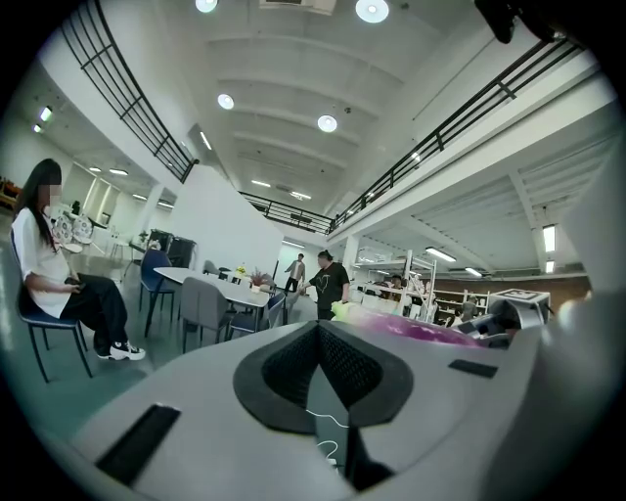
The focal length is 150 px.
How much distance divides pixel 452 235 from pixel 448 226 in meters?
0.49

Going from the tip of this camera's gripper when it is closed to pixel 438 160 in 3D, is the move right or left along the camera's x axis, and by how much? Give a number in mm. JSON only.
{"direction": "right", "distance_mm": 1707}

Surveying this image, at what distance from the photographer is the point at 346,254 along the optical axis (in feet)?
13.04

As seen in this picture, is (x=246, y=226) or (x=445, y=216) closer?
(x=445, y=216)

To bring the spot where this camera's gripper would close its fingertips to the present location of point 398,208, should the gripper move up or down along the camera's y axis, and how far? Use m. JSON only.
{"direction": "up", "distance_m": 0.752}

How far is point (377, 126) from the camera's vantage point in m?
4.10

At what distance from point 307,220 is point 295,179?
3.30 meters

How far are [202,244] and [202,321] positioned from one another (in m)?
3.94

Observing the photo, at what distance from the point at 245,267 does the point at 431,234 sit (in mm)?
4947

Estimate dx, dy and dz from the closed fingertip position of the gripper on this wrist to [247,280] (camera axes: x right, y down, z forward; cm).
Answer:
(-117.2, 49.1, 232.7)

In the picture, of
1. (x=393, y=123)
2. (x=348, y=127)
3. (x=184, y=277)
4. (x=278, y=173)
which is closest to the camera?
(x=184, y=277)

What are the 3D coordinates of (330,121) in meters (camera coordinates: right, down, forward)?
(0.418, -3.426, 3.242)

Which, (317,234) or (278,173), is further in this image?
(278,173)

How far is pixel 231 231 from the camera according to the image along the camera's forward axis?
13.823 feet

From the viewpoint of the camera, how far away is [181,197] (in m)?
3.97

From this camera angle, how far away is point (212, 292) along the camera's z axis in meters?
1.03

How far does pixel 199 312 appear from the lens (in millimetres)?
1016

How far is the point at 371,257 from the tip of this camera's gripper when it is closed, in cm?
304.5

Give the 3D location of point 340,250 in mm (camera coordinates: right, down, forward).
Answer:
(1252, 81, 6954)

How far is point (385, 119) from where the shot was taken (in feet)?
12.24

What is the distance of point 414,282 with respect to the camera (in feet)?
6.48

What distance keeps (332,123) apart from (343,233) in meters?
3.21

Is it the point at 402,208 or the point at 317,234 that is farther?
the point at 317,234

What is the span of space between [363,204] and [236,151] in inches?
281.77

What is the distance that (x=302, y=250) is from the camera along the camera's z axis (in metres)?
7.13

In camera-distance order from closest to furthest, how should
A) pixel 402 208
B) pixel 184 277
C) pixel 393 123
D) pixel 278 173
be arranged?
pixel 184 277, pixel 402 208, pixel 393 123, pixel 278 173

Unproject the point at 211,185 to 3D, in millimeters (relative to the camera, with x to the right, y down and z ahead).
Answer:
(-3502, -2183, 4236)
